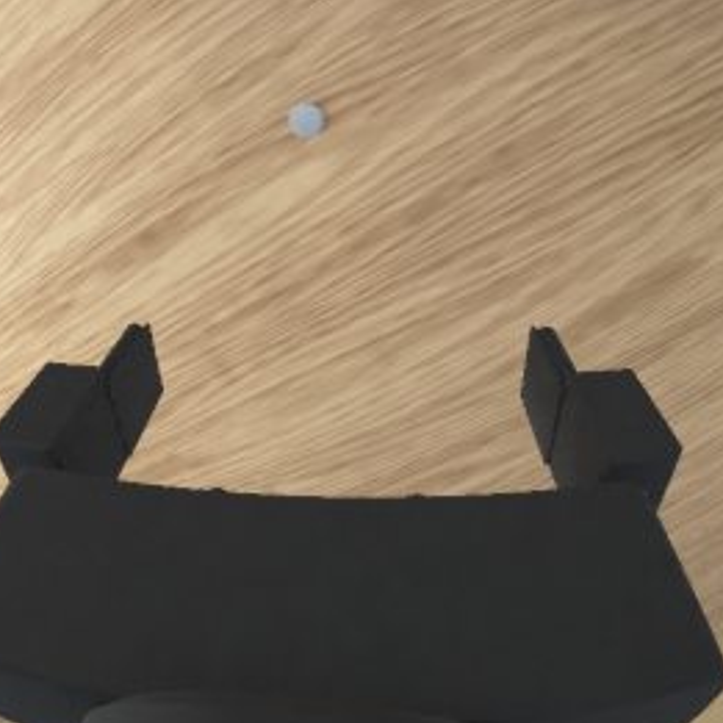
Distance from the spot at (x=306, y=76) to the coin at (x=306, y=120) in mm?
23
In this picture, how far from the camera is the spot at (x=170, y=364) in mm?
353
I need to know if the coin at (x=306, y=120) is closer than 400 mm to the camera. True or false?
True.
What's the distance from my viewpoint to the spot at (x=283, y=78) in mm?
261
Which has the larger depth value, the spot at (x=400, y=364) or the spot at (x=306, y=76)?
spot at (x=400, y=364)
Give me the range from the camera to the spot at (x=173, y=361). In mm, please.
351
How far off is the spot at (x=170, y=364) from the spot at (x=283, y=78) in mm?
191
